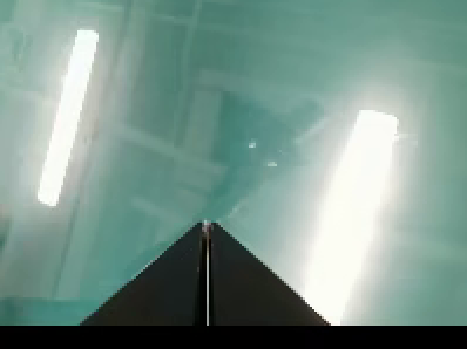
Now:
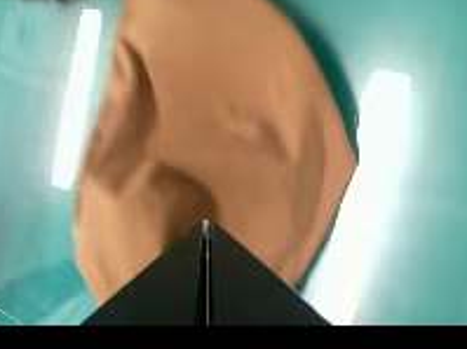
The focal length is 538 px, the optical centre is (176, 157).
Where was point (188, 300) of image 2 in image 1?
on the gripper
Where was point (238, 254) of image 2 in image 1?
on the gripper
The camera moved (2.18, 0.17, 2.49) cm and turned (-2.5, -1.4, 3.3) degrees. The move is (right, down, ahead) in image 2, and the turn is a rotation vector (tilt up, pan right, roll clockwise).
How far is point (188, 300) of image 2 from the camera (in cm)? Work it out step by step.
Same point in image 1: it moves with the camera, so can't triangulate
Depth by eye ≈ 11.4 cm
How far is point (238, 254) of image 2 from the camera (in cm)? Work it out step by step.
Same point in image 1: it moves with the camera, so can't triangulate
Depth by eye ≈ 14.2 cm
